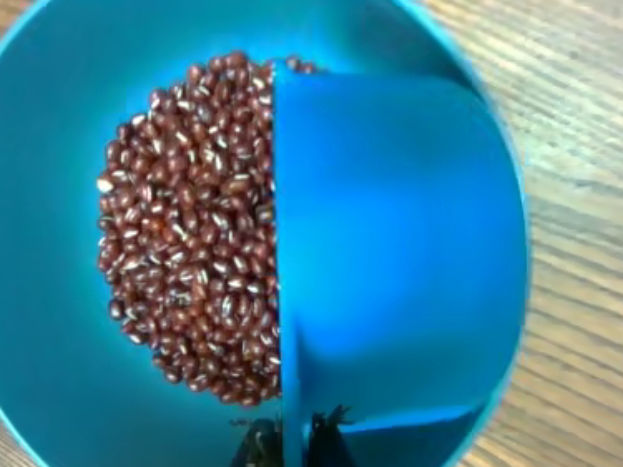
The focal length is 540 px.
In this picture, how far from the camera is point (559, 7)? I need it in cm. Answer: 21.0cm
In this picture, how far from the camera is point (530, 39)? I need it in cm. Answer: 21.3cm
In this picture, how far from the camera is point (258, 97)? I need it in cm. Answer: 18.6cm
